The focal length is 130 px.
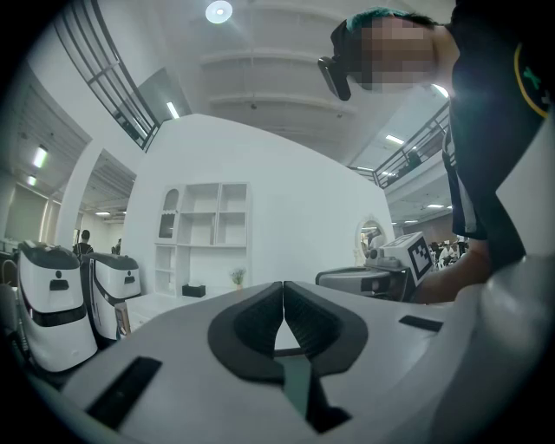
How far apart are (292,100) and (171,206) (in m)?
4.714

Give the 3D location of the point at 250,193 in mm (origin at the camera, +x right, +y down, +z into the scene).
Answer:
(-285, -272, 1299)

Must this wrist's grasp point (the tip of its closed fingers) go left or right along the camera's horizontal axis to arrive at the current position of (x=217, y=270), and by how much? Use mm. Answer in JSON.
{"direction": "left", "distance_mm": 654}

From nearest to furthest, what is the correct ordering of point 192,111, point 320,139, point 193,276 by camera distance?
point 193,276
point 192,111
point 320,139

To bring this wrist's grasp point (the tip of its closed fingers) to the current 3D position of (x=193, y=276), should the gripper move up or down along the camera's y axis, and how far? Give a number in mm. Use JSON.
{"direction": "down", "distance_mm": 554}

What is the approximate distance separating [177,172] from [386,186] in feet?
18.597

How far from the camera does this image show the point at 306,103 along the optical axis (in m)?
3.476

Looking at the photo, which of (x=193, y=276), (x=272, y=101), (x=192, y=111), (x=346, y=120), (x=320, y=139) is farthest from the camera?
(x=320, y=139)

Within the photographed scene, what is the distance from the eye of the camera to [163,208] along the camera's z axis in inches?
44.47

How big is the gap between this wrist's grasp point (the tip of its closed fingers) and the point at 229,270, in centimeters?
136.4

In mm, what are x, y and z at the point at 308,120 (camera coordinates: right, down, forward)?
(1077, -3607, 3958)

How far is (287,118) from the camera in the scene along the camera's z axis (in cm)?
394.2

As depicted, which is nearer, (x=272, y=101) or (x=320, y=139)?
(x=272, y=101)

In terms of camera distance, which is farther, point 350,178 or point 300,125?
point 300,125

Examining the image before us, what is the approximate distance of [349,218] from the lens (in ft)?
5.176

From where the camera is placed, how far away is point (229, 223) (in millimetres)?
1416

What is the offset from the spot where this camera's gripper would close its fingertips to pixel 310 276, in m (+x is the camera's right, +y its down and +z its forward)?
(0.340, 0.558, 1.237)

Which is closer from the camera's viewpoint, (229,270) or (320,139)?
(229,270)

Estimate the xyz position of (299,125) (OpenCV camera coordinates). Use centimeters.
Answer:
(78.5, -350.3, 415.7)

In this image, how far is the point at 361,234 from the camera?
4.872 ft

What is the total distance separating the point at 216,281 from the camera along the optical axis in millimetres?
1233

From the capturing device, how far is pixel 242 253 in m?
1.341

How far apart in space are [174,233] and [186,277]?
484mm

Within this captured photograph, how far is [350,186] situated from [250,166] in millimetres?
1431

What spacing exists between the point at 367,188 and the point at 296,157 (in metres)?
1.176

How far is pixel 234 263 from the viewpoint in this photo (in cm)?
130.5

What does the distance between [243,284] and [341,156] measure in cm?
605.5
